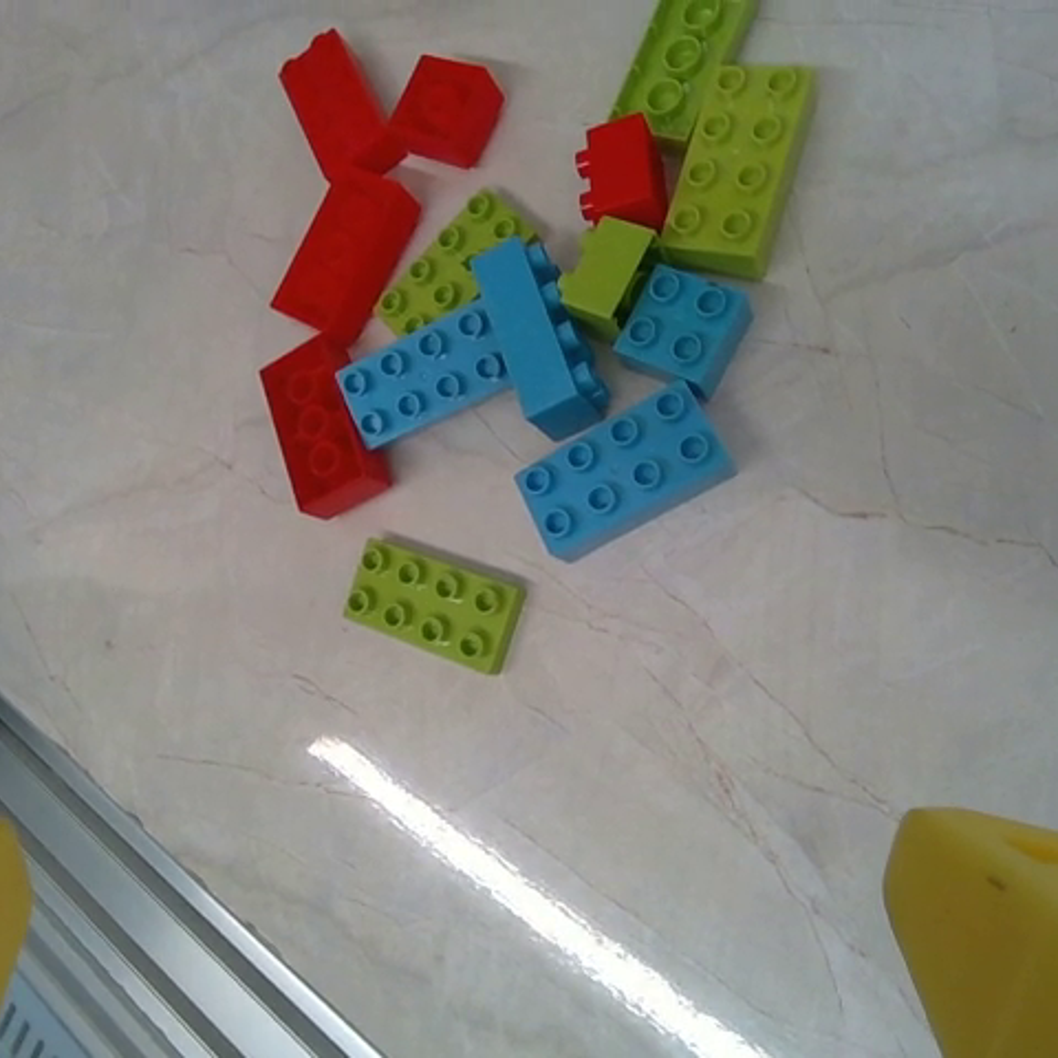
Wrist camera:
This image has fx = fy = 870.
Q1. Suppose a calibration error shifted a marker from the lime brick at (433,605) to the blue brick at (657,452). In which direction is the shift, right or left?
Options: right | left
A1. right

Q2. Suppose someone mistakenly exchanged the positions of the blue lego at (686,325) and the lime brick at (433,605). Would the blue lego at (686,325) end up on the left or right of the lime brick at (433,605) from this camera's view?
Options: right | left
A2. left

